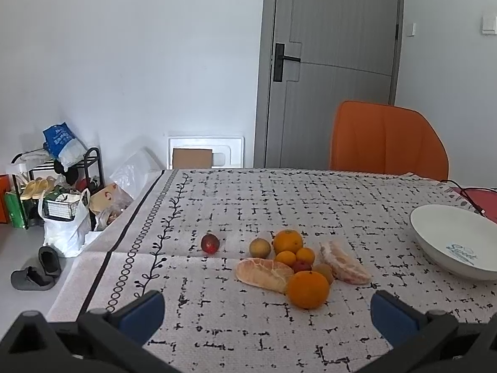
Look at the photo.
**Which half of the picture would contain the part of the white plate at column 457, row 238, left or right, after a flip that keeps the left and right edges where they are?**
Right.

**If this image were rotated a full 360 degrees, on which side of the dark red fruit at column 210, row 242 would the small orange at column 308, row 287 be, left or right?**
Right.

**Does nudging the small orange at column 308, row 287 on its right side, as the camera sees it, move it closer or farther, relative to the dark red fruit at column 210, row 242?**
Closer.

